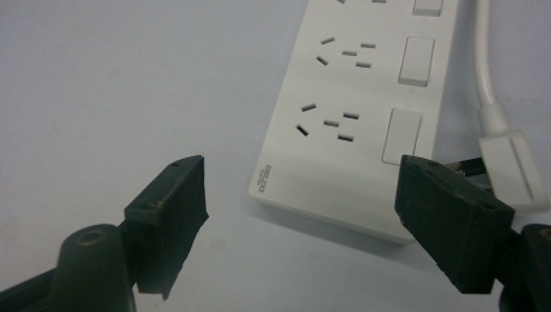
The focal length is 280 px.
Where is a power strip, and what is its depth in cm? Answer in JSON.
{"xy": [355, 118], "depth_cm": 14.8}
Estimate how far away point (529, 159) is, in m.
0.12
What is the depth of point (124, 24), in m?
0.25
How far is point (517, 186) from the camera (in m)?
0.12
